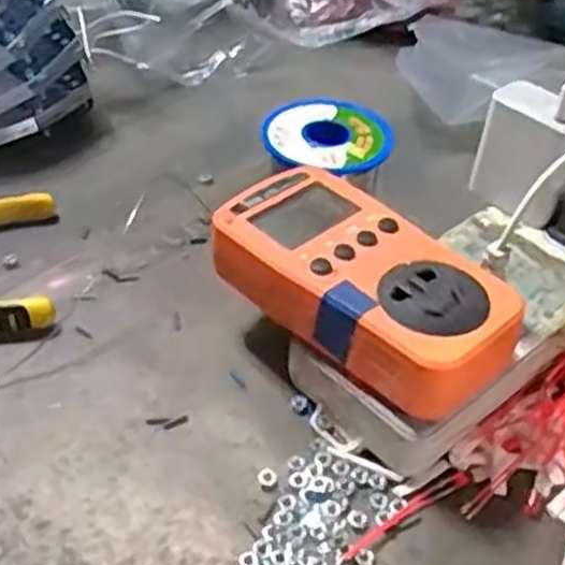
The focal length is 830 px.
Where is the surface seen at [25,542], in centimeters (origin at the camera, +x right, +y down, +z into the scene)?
(-9.5, 9.6, 31.0)

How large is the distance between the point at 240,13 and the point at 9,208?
234 mm

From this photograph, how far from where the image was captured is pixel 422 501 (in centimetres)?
33.2

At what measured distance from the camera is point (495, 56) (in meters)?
0.548

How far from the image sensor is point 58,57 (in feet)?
1.578

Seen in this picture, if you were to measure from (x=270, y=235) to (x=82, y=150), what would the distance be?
0.682 ft

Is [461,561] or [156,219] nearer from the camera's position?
[461,561]

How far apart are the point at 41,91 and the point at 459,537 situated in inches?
13.36

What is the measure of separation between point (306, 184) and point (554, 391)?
0.139 meters

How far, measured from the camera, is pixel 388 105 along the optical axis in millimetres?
563

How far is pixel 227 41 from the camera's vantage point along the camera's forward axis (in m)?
0.578

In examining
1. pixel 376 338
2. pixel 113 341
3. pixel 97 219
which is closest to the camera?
pixel 376 338

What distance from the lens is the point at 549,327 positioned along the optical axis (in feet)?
1.202

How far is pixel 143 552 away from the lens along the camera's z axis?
1.020ft

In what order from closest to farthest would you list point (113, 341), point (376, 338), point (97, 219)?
point (376, 338) → point (113, 341) → point (97, 219)

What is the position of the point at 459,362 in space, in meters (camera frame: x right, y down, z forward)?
(0.063, 0.028, 0.303)

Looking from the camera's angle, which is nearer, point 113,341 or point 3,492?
point 3,492

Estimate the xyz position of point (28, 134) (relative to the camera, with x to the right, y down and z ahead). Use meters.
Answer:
(-0.156, -0.091, 0.498)

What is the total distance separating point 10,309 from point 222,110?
0.237 meters

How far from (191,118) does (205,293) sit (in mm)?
177

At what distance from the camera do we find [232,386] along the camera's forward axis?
0.373 m

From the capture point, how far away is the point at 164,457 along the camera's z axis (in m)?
0.345

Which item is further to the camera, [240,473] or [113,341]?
[113,341]
